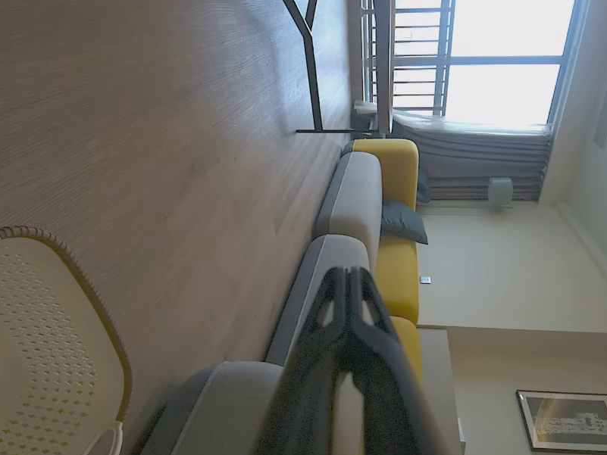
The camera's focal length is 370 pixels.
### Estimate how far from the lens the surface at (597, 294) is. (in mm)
about 2421 millimetres

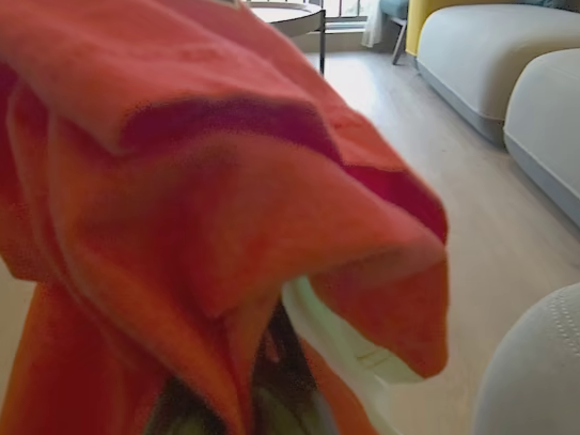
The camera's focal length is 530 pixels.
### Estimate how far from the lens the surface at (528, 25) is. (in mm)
about 1764 millimetres

